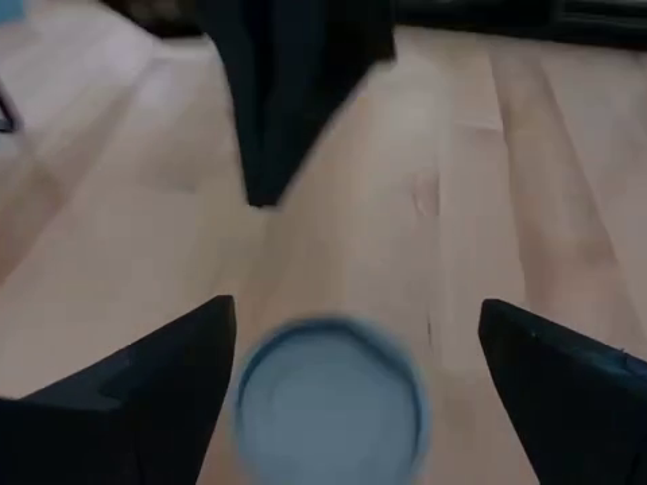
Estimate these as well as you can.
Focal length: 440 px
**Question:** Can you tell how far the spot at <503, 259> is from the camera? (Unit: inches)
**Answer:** 8.9 inches

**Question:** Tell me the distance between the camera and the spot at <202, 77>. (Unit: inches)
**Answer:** 13.5 inches

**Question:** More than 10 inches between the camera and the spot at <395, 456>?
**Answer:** no

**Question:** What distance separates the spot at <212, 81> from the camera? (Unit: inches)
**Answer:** 13.3 inches

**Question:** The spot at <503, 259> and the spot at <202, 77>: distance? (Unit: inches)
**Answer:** 10.3 inches

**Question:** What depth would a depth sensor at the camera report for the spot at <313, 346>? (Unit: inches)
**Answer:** 5.8 inches

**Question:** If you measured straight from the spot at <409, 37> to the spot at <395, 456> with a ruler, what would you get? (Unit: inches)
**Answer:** 15.3 inches

